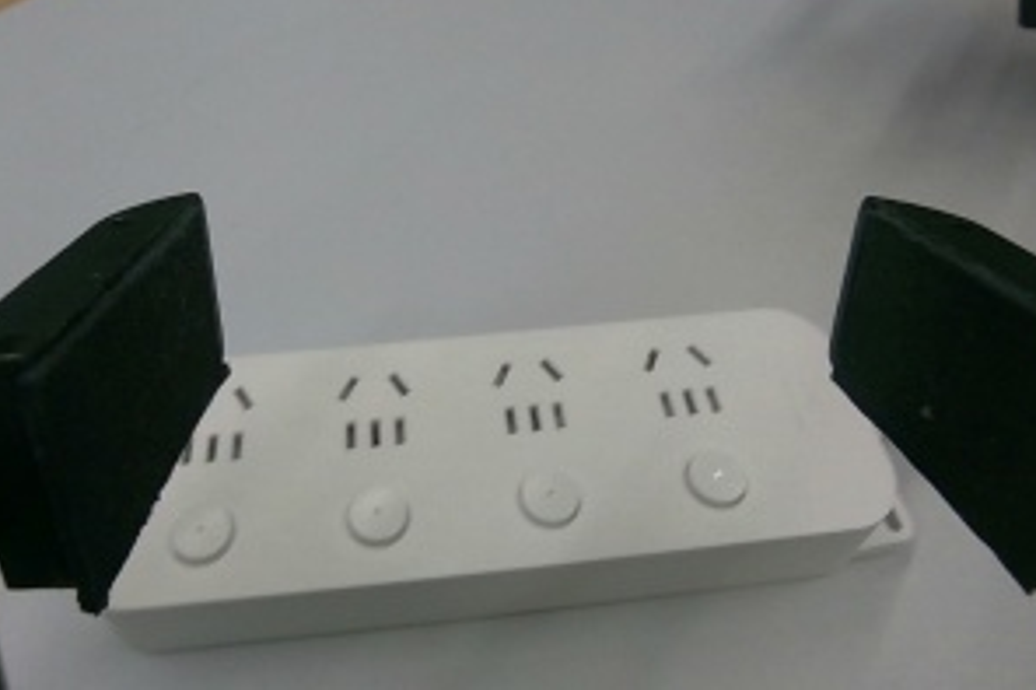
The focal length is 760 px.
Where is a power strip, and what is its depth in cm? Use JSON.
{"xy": [491, 474], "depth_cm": 19.2}
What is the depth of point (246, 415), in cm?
20.4
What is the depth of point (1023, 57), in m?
0.363
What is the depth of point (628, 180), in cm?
30.9
